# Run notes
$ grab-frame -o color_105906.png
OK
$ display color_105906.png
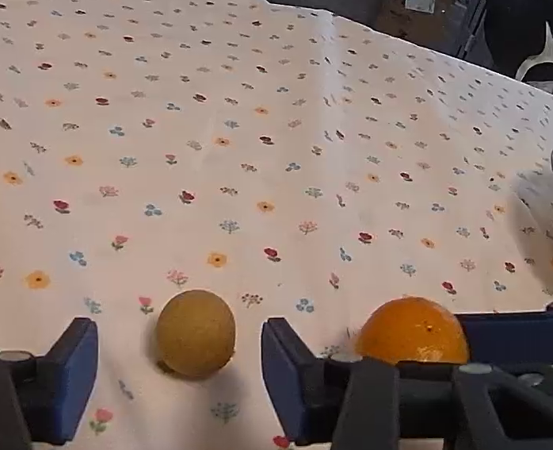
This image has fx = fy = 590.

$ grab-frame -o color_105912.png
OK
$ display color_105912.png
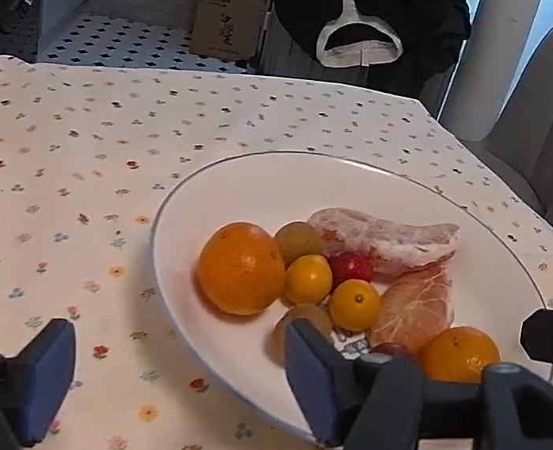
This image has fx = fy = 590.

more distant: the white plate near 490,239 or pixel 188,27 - pixel 188,27
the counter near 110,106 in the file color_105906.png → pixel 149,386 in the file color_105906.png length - 16.5 centimeters
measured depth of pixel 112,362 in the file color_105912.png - 24.5 centimeters
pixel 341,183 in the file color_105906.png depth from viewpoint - 30.3 centimeters
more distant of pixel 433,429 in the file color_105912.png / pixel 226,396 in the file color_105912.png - pixel 226,396 in the file color_105912.png
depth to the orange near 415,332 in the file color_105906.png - 17.9 centimeters
